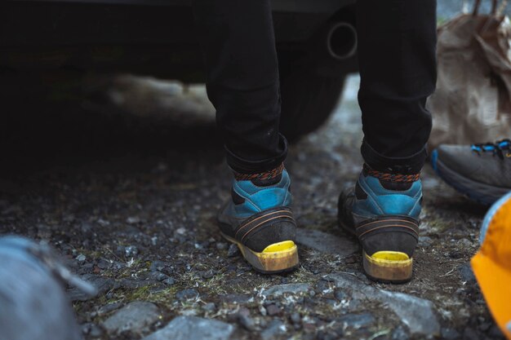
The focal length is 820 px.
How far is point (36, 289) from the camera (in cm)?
100.7
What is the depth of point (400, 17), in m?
1.227
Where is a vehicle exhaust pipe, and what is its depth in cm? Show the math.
Location: (342, 41)
Edge pixels: (341, 59), (343, 22)
Span in the image = √((343 - 341)² + (59 - 22)²) = 37 px
Actual span ≈ 7.9 cm
Distance = focal length · actual span / span in the image = 820 · 7.9 / 37 = 175.1 cm
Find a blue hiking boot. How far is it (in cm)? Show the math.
Location: (384, 222)
Edge pixels: (377, 171), (392, 282)
Span in the image = √((392 - 377)² + (282 - 171)²) = 112 px
Actual span ≈ 17.8 cm
Distance = focal length · actual span / span in the image = 820 · 17.8 / 112 = 130.3 cm
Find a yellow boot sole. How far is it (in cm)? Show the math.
Location: (270, 256)
Edge pixels: (222, 236), (299, 262)
Span in the image = √((299 - 222)² + (262 - 236)²) = 81 px
Actual span ≈ 12.9 cm
Distance = focal length · actual span / span in the image = 820 · 12.9 / 81 = 130.6 cm
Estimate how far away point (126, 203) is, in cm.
173.2
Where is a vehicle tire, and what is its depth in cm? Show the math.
Location: (307, 101)
Edge pixels: (284, 135), (325, 76)
Span in the image = √((325 - 284)² + (135 - 76)²) = 72 px
Actual span ≈ 17.3 cm
Distance = focal length · actual span / span in the image = 820 · 17.3 / 72 = 197.0 cm
